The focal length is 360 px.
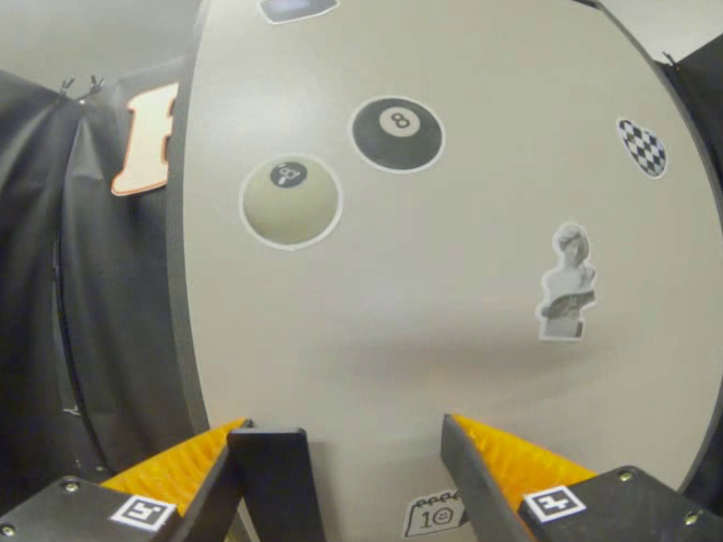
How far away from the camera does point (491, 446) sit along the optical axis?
0.112m

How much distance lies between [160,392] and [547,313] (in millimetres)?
664

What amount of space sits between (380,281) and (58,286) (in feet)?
2.553

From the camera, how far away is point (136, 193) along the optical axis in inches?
24.14

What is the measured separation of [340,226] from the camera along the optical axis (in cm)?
15.1

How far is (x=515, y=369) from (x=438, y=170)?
0.112 m

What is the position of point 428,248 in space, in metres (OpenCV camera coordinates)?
(0.029, -0.011, 0.153)

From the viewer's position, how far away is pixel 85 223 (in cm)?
60.3

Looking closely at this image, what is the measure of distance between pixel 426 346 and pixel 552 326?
0.065 m

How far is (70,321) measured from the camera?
0.562 m

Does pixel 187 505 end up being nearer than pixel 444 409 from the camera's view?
Yes

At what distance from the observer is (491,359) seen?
0.493 feet

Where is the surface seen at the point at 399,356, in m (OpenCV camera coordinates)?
(0.016, 0.041, 0.147)

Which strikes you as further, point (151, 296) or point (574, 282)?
point (151, 296)

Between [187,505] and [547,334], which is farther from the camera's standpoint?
[547,334]

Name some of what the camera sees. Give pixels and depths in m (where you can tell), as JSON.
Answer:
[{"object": "eight-ball", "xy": [397, 134], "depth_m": 0.157}, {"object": "pale ball", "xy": [290, 200], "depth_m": 0.150}, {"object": "dark upright handle", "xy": [287, 509]}, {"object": "small bust", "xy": [569, 282], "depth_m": 0.157}, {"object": "cabinet door", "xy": [452, 312], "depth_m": 0.151}]

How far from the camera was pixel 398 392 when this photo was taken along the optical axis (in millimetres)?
145

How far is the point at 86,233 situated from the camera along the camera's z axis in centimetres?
59.9
